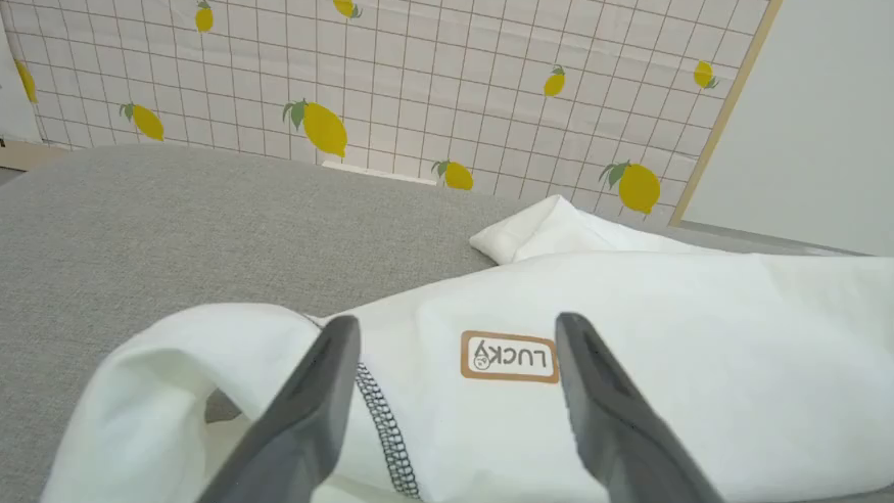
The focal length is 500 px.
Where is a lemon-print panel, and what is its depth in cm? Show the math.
Location: (398, 48)
Opposite edges: (37, 84), (734, 84)
Apparent size = 734 - 37 = 697 px
Real size ≈ 125.0 cm
Distance = focal length * real size / apparent size = 500 * 125.0 / 697 = 89.7 cm
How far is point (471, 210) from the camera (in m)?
0.411
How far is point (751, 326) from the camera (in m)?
0.251
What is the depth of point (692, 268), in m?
0.269
